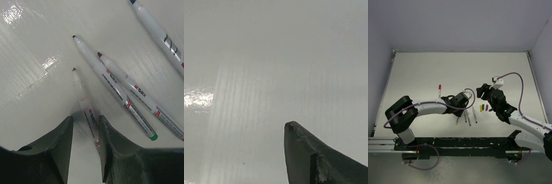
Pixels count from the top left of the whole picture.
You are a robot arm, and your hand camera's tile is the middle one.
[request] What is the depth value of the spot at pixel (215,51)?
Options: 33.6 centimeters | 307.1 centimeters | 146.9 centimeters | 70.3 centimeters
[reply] 33.6 centimeters
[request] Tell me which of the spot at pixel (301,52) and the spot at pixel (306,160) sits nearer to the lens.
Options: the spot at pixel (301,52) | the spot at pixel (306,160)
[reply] the spot at pixel (306,160)
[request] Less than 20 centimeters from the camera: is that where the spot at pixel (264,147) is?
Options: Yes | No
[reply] No
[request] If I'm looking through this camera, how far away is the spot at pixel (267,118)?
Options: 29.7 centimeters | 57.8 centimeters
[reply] 29.7 centimeters
